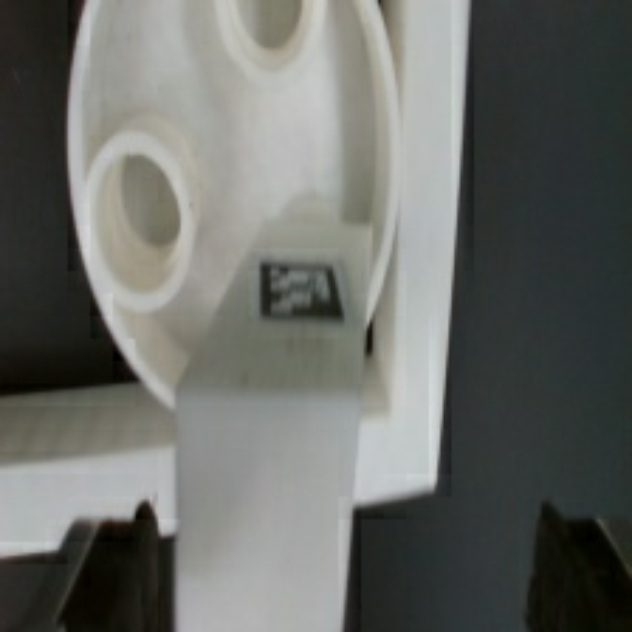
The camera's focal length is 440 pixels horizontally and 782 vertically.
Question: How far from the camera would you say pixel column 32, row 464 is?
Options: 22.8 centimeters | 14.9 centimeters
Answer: 14.9 centimeters

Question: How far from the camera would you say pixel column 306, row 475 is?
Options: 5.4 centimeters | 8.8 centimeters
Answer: 8.8 centimeters

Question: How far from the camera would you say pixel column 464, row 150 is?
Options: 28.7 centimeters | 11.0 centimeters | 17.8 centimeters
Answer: 17.8 centimeters

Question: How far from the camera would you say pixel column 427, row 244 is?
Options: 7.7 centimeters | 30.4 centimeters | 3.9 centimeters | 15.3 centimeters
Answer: 15.3 centimeters

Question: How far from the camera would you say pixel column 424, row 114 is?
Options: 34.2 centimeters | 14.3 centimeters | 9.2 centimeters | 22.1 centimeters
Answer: 14.3 centimeters

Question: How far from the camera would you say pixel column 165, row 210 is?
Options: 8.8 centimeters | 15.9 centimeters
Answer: 15.9 centimeters

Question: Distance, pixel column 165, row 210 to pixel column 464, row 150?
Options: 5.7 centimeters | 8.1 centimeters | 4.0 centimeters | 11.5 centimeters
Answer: 11.5 centimeters

